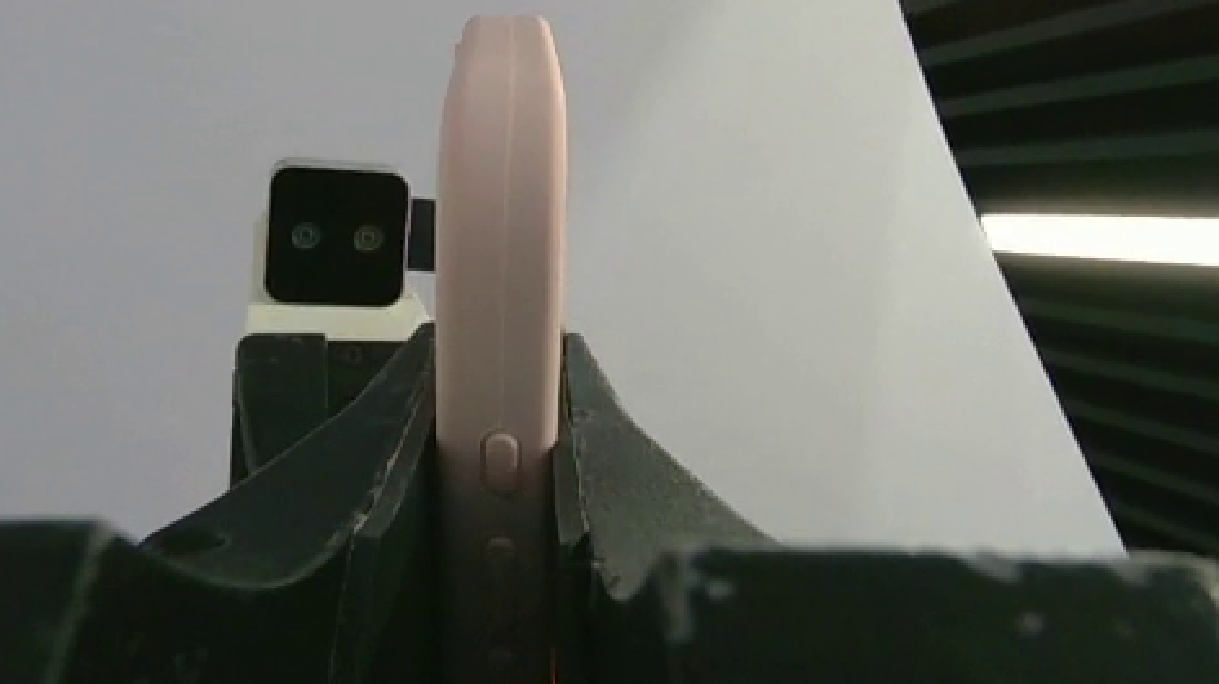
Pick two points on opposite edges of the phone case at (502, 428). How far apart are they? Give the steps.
True size ≈ 1.1 cm
Edges: (438, 427), (557, 429)
Size in the image = sqrt((557 - 438)^2 + (429 - 427)^2) = 119 px
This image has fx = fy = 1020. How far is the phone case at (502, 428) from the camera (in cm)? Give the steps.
Distance = focal length * true size / size in the image = 1020 * 1.1 / 119 = 9.4 cm
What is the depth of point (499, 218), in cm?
9.5
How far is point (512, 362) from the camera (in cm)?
9.7
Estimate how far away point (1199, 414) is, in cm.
247.7
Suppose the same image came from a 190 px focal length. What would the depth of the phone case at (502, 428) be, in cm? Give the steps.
Distance = focal length * true size / size in the image = 190 * 1.1 / 119 = 1.8 cm
